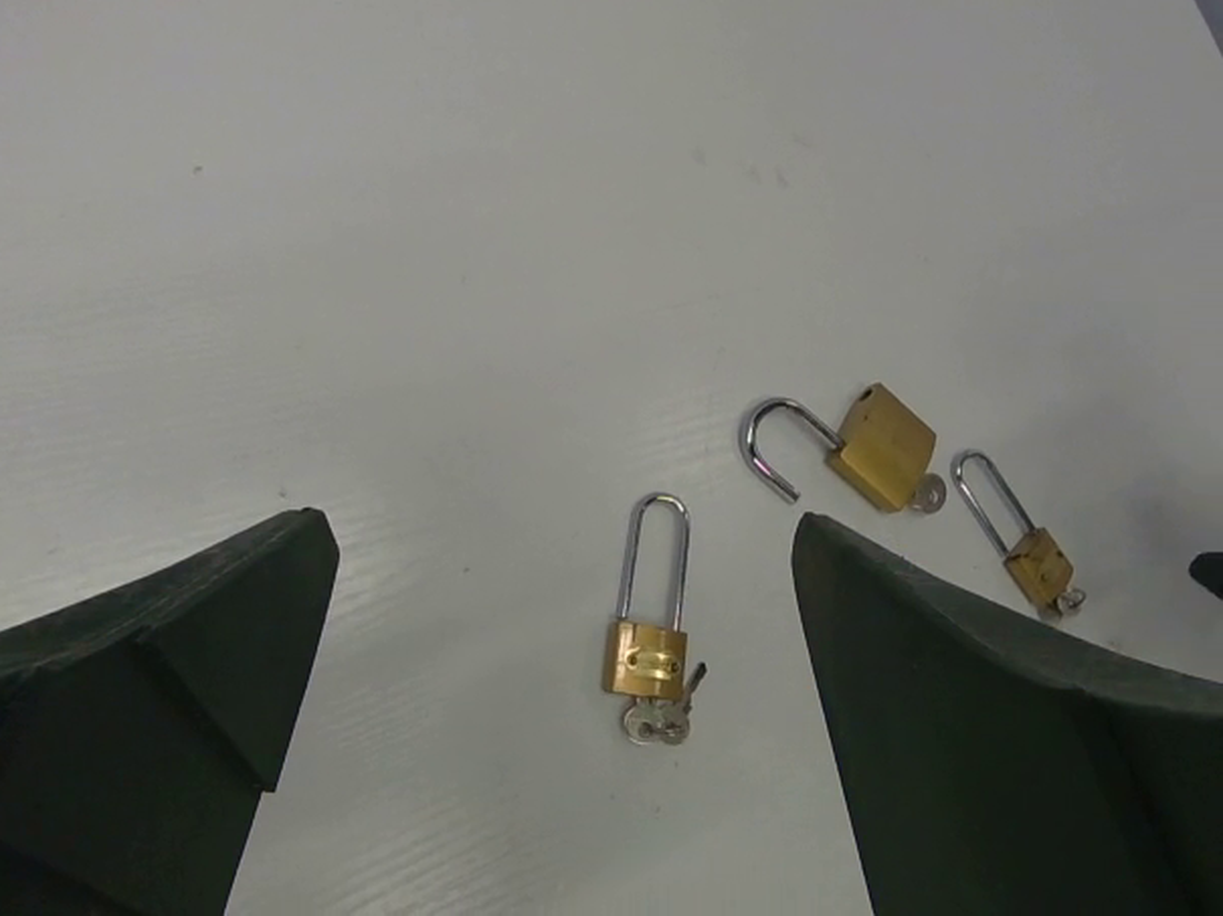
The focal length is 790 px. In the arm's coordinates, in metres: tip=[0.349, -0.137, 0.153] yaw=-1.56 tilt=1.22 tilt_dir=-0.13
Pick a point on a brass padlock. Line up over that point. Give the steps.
Brass padlock: at (1042, 571)
Going straight down, the gripper lands at: (422, 598)
Error right in the picture: about 0.294 m
Error up in the picture: about 0.026 m
Picture right, in the arm's axes = (cos(yaw), sin(yaw)) = (cos(-1.56), sin(-1.56)) = (0.011, -1.000)
Picture up, in the arm's axes = (-sin(yaw), cos(yaw)) = (1.000, 0.011)
Move = error right * picture right + error up * picture up = 0.294 * (0.011, -1.000) + 0.026 * (1.000, 0.011) = (0.029, -0.294) m
New position = tip + move = (0.349, -0.137) + (0.029, -0.294) = (0.378, -0.431) m
Distance to move = sqrt(0.029^2 + (-0.294)^2) = 0.295 m
Lined up already (within 0.02 m)? 0.295 >= 0.02, so no
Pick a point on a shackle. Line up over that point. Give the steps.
Shackle: at (645, 502)
Going straight down, the gripper lands at: (422, 598)
Error right in the picture: about 0.086 m
Error up in the picture: about 0.043 m
Picture right, in the arm's axes = (cos(yaw), sin(yaw)) = (cos(-1.56), sin(-1.56)) = (0.011, -1.000)
Picture up, in the arm's axes = (-sin(yaw), cos(yaw)) = (1.000, 0.011)
Move = error right * picture right + error up * picture up = 0.086 * (0.011, -1.000) + 0.043 * (1.000, 0.011) = (0.044, -0.086) m
New position = tip + move = (0.349, -0.137) + (0.044, -0.086) = (0.393, -0.223) m
Distance to move = sqrt(0.044^2 + (-0.086)^2) = 0.097 m
Lined up already (within 0.02 m)? 0.097 >= 0.02, so no
